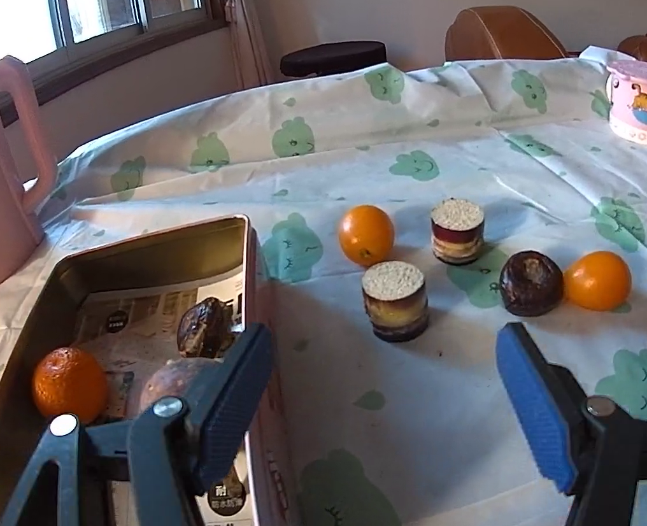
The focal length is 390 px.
[request] Is the distance from the camera to the metal tin at (153, 251) smaller than the distance from the camera to the dark brown fruit at (203, 326)? Write 1 for yes and 0 for no.
[reply] 0
[request] Estimate how far from the lens the point at (642, 337) is. Roughly is fine.
[reply] 6in
[request] depth from camera for the point at (490, 45)
Roughly is fine.
[reply] 44in
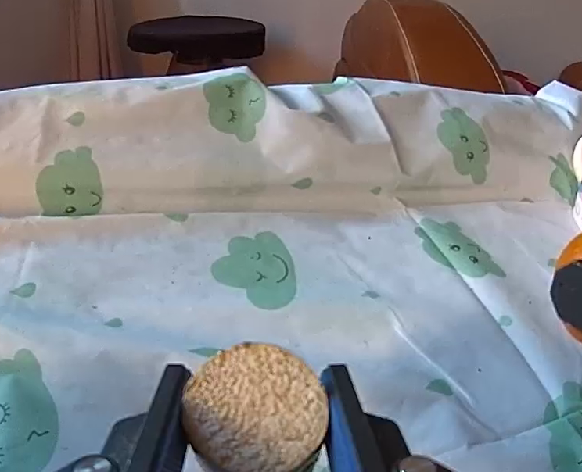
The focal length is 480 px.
[request] Is the distance from the camera to the rough brown kiwi at (255, 423) smaller than the distance from the camera to the point at (35, 33)? Write 1 for yes and 0 for no.
[reply] 1
[request] Estimate how far from the lens the point at (254, 395) is. Roughly is fine.
[reply] 4in
[request] depth from camera for the point at (55, 140)
Roughly is fine.
[reply] 11in
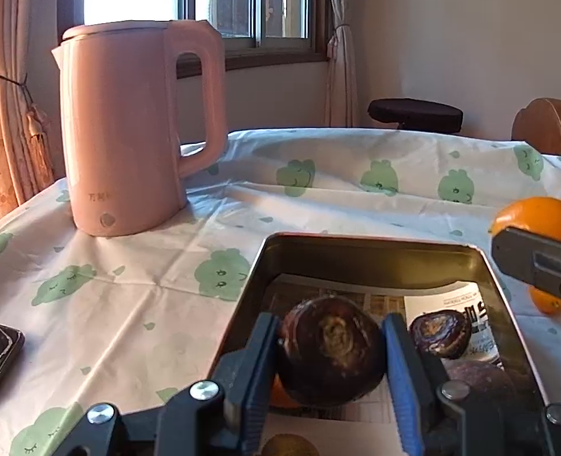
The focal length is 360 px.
[request] Is the distance from the camera to the dark brown passion fruit at (332, 359) smaller than the distance from the camera to the metal tray at (374, 246)? Write 1 for yes and 0 for no.
[reply] 1
[request] Estimate how far from the lens the point at (273, 277) is. Roughly is fine.
[reply] 10in
[request] depth from camera for the pink kettle at (137, 127)
Roughly is fine.
[reply] 13in
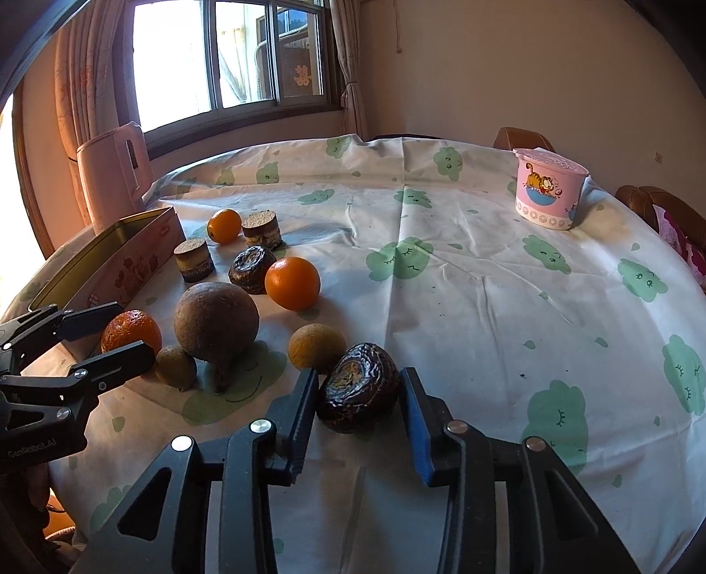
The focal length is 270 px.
[request] Is the distance from the camera to the point at (204, 137) smaller than the distance from the camera to the dark wrinkled fruit at (358, 393)? Write 1 for yes and 0 for no.
[reply] 0
[request] Estimate how far from the lens the point at (162, 319) is. Roughly is fine.
[reply] 7in
[request] depth from camera for the point at (179, 320)
Roughly is fine.
[reply] 5in
